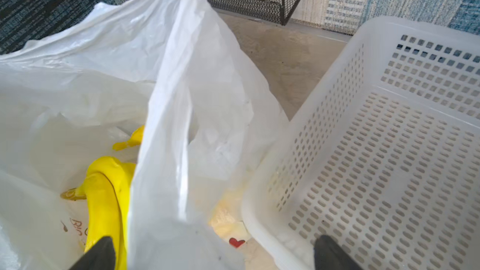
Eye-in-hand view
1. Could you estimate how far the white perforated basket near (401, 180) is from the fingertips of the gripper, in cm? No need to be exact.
37
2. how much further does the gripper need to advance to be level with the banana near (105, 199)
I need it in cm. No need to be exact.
15
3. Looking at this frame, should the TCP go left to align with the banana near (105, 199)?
Yes.
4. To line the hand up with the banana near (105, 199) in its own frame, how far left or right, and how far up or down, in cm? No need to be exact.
left by 13; down by 13
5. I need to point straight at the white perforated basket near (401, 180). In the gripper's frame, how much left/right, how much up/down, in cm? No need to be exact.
right by 26; down by 15
